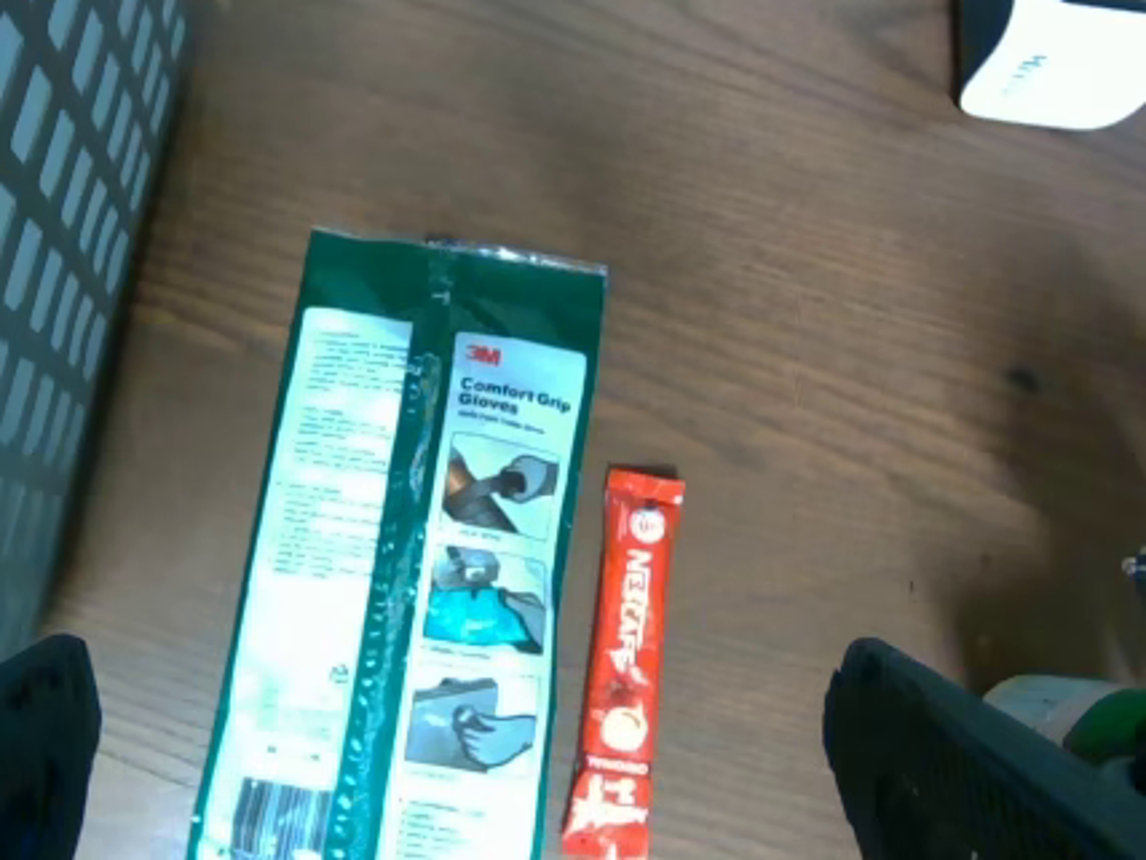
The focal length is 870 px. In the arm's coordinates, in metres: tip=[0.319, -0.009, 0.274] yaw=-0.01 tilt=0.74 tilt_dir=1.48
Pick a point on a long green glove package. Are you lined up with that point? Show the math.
Long green glove package: at (381, 735)
Going straight down, the gripper lands at: (400, 641)
Offset right in the image ≈ -0.007 m
Offset up in the image ≈ -0.036 m
Image right, in the arm's axes = (cos(yaw), sin(yaw)) = (cos(-0.01), sin(-0.01)) = (1.000, -0.010)
Image up, in the arm's axes = (-sin(yaw), cos(yaw)) = (0.010, 1.000)
Move = offset right * image right + offset up * image up = -0.007 * (1.000, -0.010) + (-0.036) * (0.010, 1.000) = (-0.007, -0.036) m
New position = tip + move = (0.319, -0.009) + (-0.007, -0.036) = (0.312, -0.045) m
Length of the move = sqrt((-0.007)^2 + (-0.036)^2) = 0.037 m
Lined up (within 0.02 m)? 0.037 >= 0.02, so no
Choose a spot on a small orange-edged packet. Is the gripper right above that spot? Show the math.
Small orange-edged packet: at (625, 815)
Going straight down, the gripper lands at: (400, 641)
Offset right in the image ≈ 0.092 m
Offset up in the image ≈ -0.066 m
Image right, in the arm's axes = (cos(yaw), sin(yaw)) = (cos(-0.01), sin(-0.01)) = (1.000, -0.010)
Image up, in the arm's axes = (-sin(yaw), cos(yaw)) = (0.010, 1.000)
Move = offset right * image right + offset up * image up = 0.092 * (1.000, -0.010) + (-0.066) * (0.010, 1.000) = (0.091, -0.067) m
New position = tip + move = (0.319, -0.009) + (0.091, -0.067) = (0.410, -0.076) m
Length of the move = sqrt(0.091^2 + (-0.067)^2) = 0.113 m
Lined up (within 0.02 m)? 0.113 >= 0.02, so no
